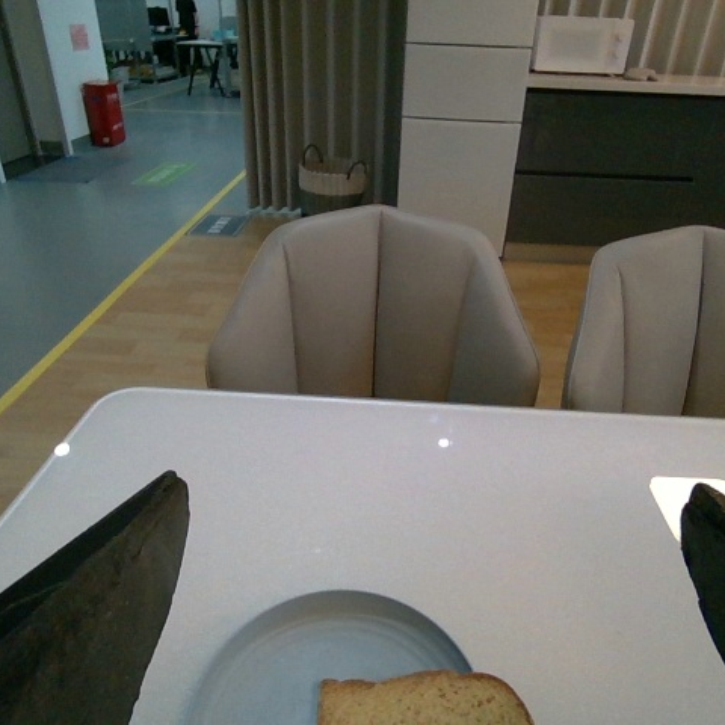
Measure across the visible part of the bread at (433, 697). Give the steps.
True size ≈ 12.9 cm
Edges: (320, 697), (518, 697)
Size in pixels = 518 − 320 = 198 px
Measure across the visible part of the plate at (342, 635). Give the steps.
True size ≈ 17.3 cm
Edges: (194, 697), (427, 619)
Size in pixels = √((427 − 194)² + (697 − 619)²) = 246 px
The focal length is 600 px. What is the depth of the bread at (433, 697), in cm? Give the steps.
Depth = focal length × true size / size in pixels = 600 × 12.9 / 198 = 39.1 cm
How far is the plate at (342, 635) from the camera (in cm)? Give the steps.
Depth = focal length × true size / size in pixels = 600 × 17.3 / 246 = 42.2 cm
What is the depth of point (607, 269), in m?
0.87
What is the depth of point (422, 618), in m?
0.45
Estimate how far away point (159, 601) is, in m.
0.09
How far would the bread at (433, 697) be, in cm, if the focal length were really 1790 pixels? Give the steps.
Depth = focal length × true size / size in pixels = 1790 × 12.9 / 198 = 116.6 cm
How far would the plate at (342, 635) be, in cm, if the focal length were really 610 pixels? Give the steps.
Depth = focal length × true size / size in pixels = 610 × 17.3 / 246 = 42.9 cm
